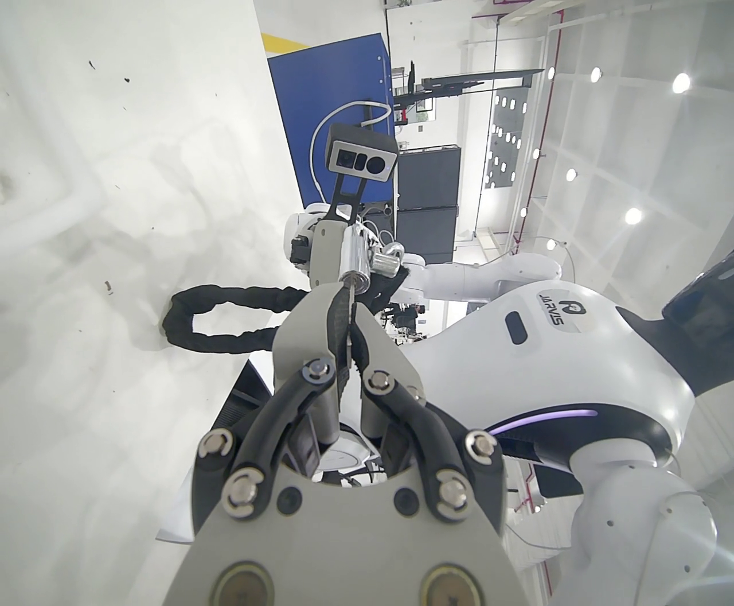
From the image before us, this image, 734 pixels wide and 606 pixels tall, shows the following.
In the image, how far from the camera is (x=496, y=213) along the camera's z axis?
21.165ft

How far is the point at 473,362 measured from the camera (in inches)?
16.98

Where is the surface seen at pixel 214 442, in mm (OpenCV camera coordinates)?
(-38, 37, 74)

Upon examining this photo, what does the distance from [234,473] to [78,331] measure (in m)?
0.230

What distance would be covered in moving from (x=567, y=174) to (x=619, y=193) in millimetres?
1301

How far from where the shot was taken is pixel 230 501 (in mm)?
57

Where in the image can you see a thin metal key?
(352,295)

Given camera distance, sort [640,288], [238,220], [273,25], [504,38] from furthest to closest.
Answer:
[504,38] > [640,288] > [273,25] > [238,220]

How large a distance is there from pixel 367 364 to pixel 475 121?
23.235ft

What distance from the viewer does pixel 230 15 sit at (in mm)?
388

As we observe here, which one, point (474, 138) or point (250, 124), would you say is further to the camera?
point (474, 138)

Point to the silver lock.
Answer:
(350, 259)

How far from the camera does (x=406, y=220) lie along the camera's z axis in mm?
3878

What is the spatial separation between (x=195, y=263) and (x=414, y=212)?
3.848 meters

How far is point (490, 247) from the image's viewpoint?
253.63 inches

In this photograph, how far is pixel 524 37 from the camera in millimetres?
4979

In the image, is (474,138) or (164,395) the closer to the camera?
(164,395)

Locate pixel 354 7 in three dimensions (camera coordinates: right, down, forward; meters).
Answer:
(0.048, -4.254, 3.603)

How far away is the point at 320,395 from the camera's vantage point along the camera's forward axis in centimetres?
8.7
